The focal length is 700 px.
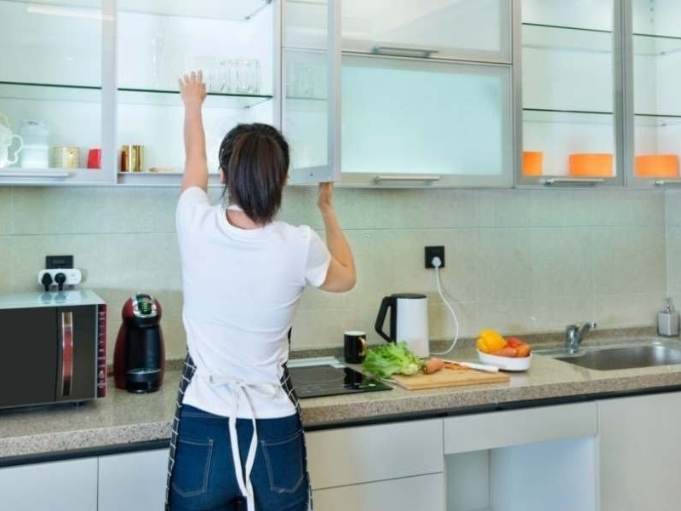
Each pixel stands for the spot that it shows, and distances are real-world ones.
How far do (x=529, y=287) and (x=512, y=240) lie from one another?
21cm

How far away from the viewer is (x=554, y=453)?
2431 millimetres

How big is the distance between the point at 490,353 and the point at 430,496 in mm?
573

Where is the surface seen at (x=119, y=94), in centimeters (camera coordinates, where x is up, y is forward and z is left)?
(50, 216, 69)

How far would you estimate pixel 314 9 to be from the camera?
212 centimetres

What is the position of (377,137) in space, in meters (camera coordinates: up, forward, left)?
(0.40, 2.38, -0.12)

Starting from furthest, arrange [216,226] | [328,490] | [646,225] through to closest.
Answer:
[646,225]
[328,490]
[216,226]

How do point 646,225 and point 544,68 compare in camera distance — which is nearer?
point 544,68

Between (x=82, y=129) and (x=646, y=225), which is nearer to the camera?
(x=82, y=129)

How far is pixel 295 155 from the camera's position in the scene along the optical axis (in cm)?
223

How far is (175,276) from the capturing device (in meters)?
2.38

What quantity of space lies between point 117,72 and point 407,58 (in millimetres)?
959

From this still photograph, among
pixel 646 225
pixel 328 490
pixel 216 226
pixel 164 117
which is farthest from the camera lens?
pixel 646 225

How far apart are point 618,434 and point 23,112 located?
209 cm

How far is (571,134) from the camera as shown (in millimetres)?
2683

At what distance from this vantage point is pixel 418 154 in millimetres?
2439

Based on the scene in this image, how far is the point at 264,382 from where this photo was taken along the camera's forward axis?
161 cm

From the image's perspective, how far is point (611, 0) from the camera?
2.67 meters

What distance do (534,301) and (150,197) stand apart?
160 centimetres

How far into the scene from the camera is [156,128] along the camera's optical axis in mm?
2316

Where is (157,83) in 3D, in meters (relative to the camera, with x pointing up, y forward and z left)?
(0.54, 2.19, 0.58)

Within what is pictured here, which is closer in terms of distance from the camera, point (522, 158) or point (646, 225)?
point (522, 158)

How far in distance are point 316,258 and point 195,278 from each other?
28 cm
